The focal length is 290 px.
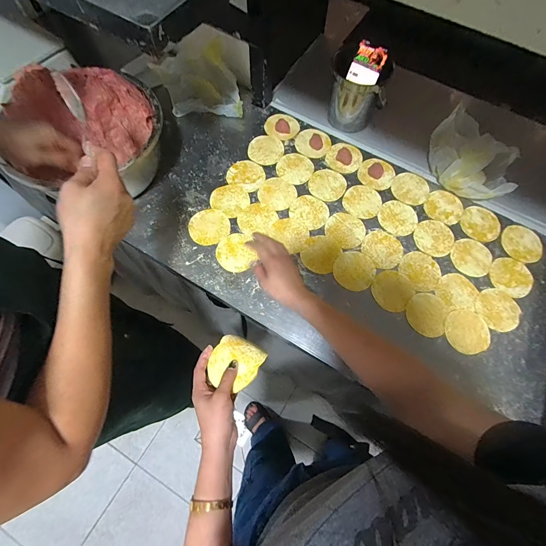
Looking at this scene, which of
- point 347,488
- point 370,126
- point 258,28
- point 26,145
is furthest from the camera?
point 370,126

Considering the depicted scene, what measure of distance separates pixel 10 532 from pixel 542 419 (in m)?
1.65

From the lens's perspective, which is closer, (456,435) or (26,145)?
(456,435)

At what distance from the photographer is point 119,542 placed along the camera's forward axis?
1.05 meters

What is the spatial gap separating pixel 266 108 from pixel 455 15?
416 mm

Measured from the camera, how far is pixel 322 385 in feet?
3.90

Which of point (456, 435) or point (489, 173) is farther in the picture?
point (489, 173)

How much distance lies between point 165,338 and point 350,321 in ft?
1.61

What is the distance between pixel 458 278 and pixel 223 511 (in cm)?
56.3

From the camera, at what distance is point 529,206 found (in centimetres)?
65.7

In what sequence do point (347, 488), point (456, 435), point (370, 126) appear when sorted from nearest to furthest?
point (347, 488) → point (456, 435) → point (370, 126)

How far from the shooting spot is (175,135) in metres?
0.70

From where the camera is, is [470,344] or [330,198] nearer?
[470,344]

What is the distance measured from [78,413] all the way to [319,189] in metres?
0.57

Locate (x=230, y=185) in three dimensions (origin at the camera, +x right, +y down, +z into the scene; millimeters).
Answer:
(-94, -193, 656)

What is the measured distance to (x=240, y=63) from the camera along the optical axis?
2.287 feet

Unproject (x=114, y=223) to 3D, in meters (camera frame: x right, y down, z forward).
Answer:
(-0.186, -0.057, 0.348)

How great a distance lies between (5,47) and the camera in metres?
0.80

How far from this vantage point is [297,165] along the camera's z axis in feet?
2.25

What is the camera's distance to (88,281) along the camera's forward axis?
324 millimetres

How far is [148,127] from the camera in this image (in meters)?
0.55

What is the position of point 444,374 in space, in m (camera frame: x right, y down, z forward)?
(0.305, 0.180, 0.514)

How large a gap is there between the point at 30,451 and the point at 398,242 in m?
0.63
